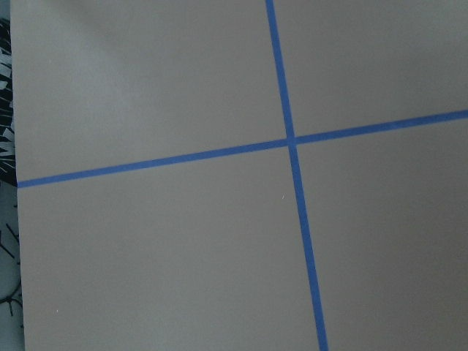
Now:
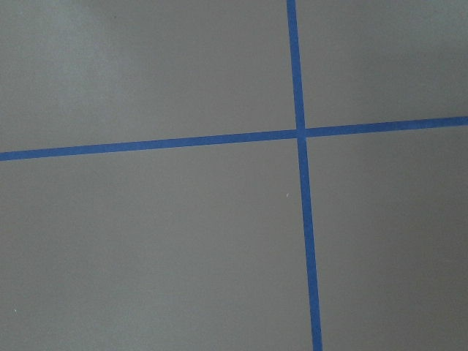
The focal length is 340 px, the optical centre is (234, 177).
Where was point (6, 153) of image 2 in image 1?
[43, 179]
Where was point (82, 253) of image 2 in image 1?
[109, 260]
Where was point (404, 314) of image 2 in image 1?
[400, 300]
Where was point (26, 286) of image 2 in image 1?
[64, 292]
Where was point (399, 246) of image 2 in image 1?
[389, 236]
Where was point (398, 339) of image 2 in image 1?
[396, 324]
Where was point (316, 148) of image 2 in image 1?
[305, 154]
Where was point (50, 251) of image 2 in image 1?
[83, 260]
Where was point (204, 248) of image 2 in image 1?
[213, 250]
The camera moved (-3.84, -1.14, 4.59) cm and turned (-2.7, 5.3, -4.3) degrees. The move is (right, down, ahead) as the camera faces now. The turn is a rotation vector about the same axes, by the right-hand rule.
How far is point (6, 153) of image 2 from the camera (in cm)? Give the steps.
Match in image 1: (43, 179)
Lens distortion: small
With the camera's turn undone = (43, 179) rotated by (2.7, -5.3, 4.3) degrees = (0, 146)
Disparity in y = 146 - 153 = -7 px, too small to triangulate
Estimated depth ≈ 40.4 cm
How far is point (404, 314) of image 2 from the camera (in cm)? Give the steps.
Match in image 1: (400, 300)
Lens distortion: small
With the camera's turn undone = (400, 300) rotated by (2.7, -5.3, 4.3) degrees = (352, 288)
Disparity in x = 352 - 404 = -52 px
Pixels from centre = 352 - 234 = 118 px
Depth = (focal length * move right - pixels from centre * move ahead) / disparity = (340 * (-3.84) - 118 * 4.59) / (-52) = (-1305.6 - 541.62) / (-52) = -1847.22 / (-52) = 35.5 cm
